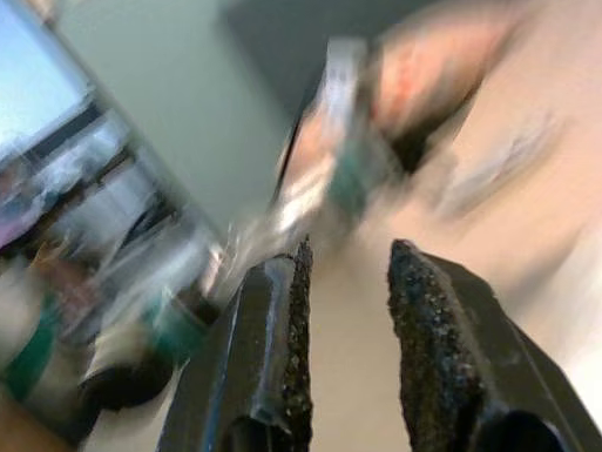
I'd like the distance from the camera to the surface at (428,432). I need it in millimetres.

The surface at (428,432) sits about 79 millimetres away.

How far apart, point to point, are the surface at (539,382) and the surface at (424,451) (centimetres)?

It's about 2.8 centimetres.

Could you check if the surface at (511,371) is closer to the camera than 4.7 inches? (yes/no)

yes

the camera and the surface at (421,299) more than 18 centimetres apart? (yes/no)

no

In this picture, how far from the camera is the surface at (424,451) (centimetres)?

Approximately 8.3 centimetres.

